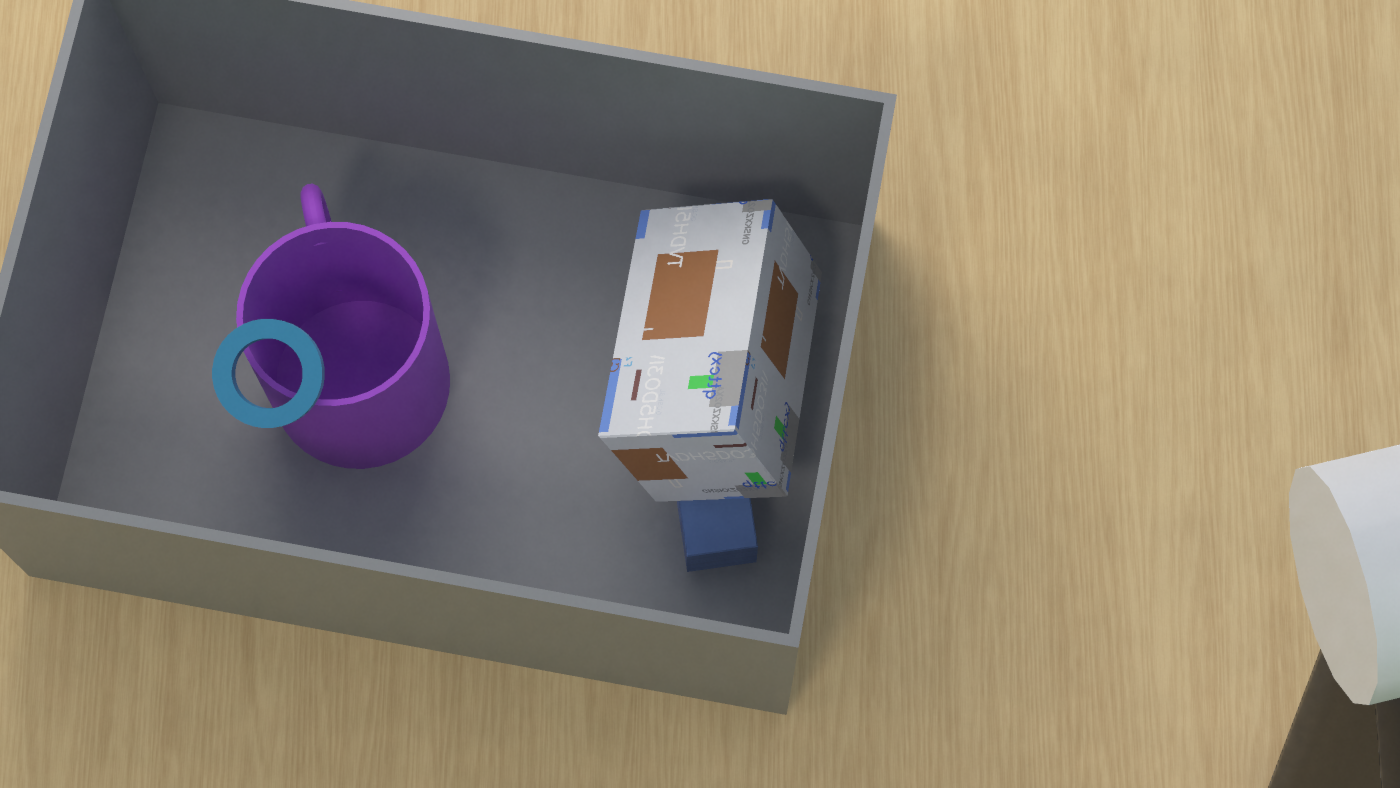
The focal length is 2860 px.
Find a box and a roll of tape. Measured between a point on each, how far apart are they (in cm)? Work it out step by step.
Box: at (712, 352), depth ≈ 133.4 cm
Roll of tape: at (241, 344), depth ≈ 129.6 cm
Gap in the image plane ≈ 21.3 cm
Depth gap = 133.4 − 129.6 = 3.8 cm
Total distance = √(gap in the image plane² + depth gap²) = √(21.3² + 3.8²) = 21.6 cm
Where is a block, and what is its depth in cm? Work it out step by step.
Pixel: (717, 533)
Opposite edges: (682, 536), (754, 526)
Size in pixels = √((754 − 682)² + (536 − 526)²) = 73 px
Physical size ≈ 3.5 cm
Depth = focal length × physical size ÷ size in pixels = 2860 × 3.5 ÷ 73 = 137.1 cm
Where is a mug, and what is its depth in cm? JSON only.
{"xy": [354, 338], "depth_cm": 144.2}
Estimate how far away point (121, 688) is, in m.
1.400
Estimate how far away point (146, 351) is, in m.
1.444
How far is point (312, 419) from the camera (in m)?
1.345
